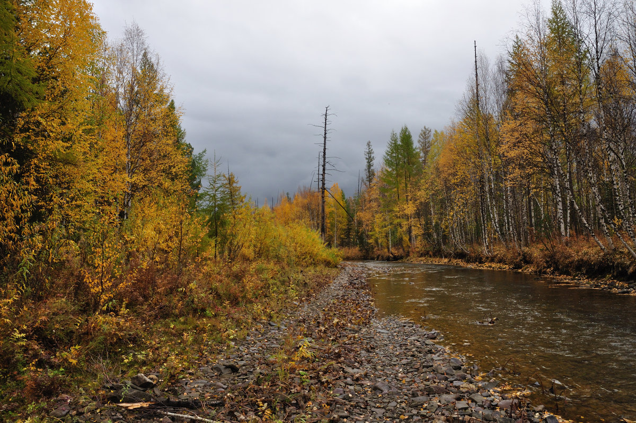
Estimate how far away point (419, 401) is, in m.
4.629
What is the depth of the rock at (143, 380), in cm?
440.6
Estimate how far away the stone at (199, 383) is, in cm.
476.2
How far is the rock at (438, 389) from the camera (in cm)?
492.2
